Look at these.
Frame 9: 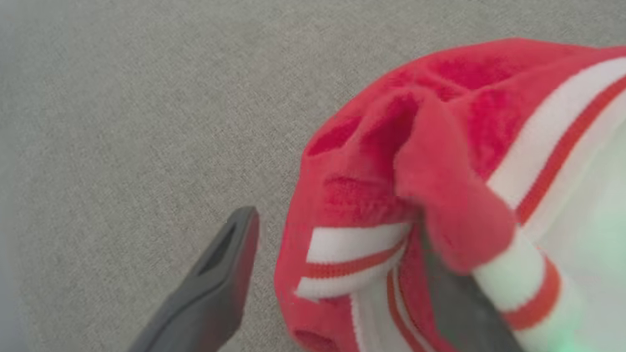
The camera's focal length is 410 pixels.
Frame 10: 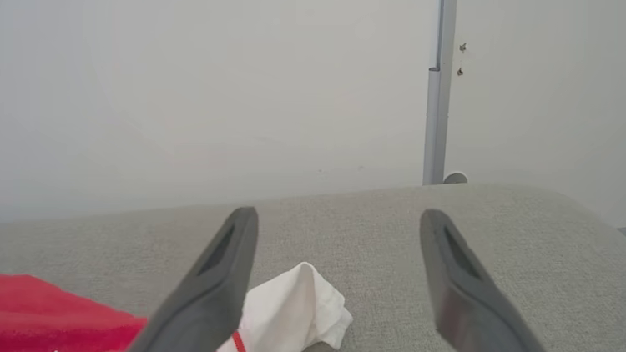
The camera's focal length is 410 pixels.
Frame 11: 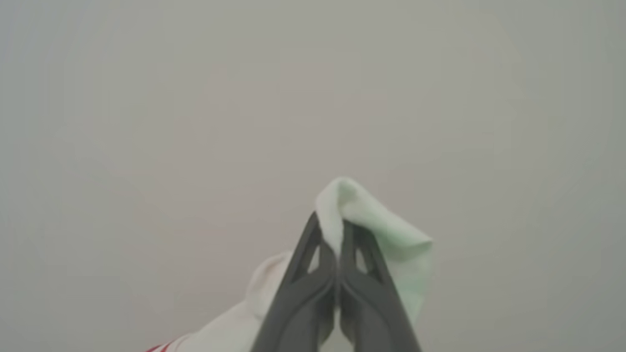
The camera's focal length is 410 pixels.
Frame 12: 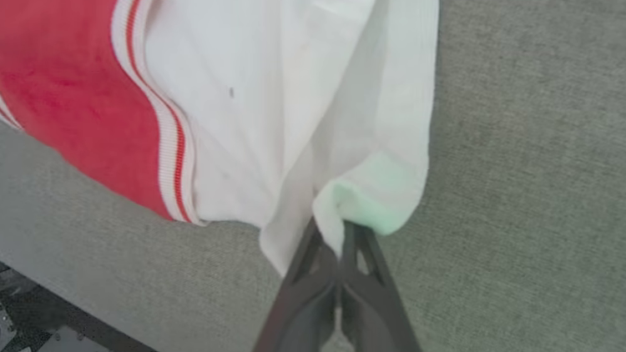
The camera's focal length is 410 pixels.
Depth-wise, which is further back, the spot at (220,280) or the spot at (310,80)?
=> The spot at (220,280)
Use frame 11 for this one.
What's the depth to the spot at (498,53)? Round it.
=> About 34 cm
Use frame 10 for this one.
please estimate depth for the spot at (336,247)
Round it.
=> About 36 cm
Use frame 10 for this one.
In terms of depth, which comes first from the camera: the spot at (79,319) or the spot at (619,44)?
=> The spot at (79,319)
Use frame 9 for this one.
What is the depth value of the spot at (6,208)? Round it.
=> About 27 cm
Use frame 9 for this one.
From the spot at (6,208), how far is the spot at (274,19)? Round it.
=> About 21 cm
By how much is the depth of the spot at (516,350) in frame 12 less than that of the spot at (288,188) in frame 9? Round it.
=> 7 cm
